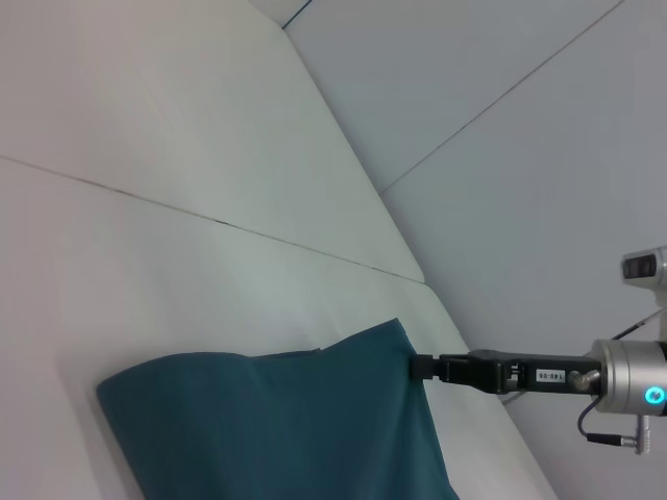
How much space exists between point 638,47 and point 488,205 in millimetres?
292

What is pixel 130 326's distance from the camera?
39.6 centimetres

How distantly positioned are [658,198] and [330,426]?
0.61 meters

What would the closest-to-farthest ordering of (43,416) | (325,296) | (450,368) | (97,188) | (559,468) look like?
(43,416) → (97,188) → (450,368) → (325,296) → (559,468)

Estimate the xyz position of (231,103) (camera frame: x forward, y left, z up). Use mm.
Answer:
(758, 112, 180)

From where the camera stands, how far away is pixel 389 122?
3.499 feet

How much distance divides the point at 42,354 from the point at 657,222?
78.1cm

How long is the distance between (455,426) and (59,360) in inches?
18.85

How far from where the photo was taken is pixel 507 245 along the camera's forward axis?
0.94 m

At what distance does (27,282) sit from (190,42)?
19.77 inches

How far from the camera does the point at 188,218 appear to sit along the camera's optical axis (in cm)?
52.6

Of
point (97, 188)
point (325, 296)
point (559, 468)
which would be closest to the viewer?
point (97, 188)

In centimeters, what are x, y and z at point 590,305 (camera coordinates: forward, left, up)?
(87.4, -36.0, -7.0)

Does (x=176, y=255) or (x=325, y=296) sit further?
(x=325, y=296)

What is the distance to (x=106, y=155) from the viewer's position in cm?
48.9

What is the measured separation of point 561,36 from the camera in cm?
93.6

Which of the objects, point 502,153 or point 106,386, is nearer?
point 106,386

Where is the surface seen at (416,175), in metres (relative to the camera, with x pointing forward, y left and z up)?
(1.031, -0.146, 0.129)

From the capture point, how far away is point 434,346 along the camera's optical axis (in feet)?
2.63

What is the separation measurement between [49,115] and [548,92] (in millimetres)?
721

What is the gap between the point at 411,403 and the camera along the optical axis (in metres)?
0.56

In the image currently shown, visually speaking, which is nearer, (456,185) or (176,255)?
(176,255)

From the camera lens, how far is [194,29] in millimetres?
814
